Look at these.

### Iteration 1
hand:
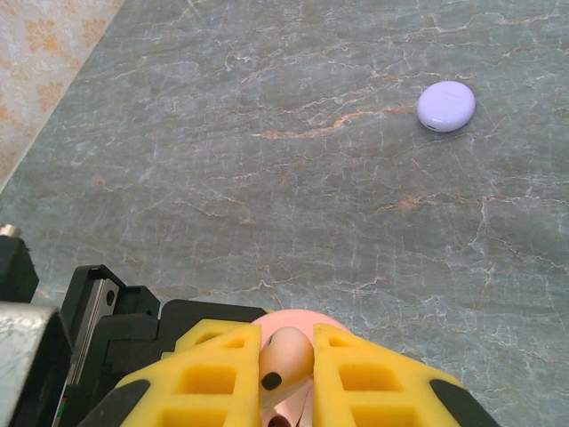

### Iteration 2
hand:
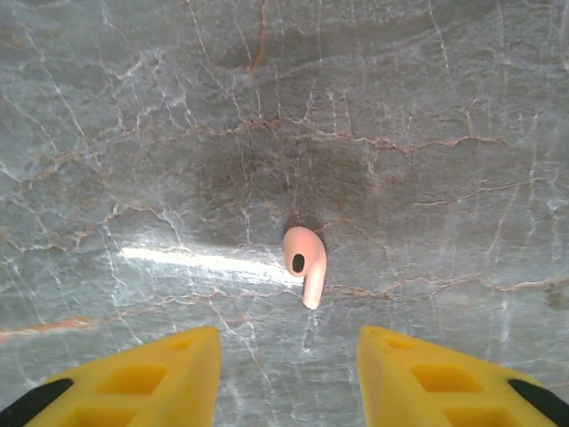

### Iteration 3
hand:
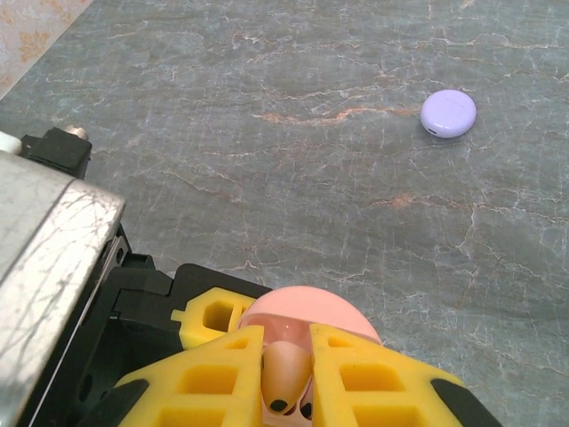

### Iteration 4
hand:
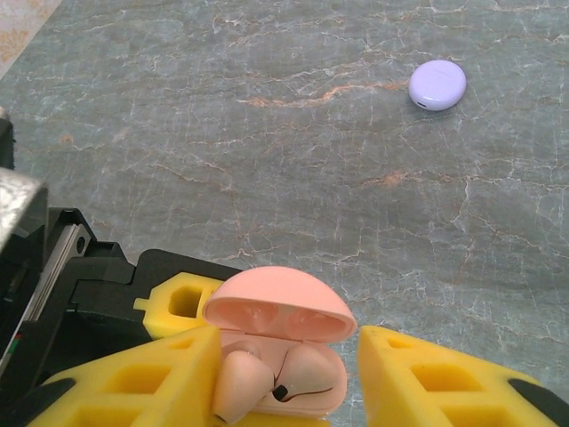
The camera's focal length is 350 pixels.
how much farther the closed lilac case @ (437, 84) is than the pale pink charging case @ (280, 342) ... 0.20 m
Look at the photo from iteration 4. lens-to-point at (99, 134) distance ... 0.41 m
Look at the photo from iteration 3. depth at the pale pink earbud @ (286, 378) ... 0.08 m
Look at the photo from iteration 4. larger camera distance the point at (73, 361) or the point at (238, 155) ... the point at (238, 155)
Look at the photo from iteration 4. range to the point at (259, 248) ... 0.32 m
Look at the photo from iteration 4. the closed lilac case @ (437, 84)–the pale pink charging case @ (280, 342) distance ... 0.29 m
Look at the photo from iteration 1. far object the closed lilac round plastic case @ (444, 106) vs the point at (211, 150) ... the point at (211, 150)
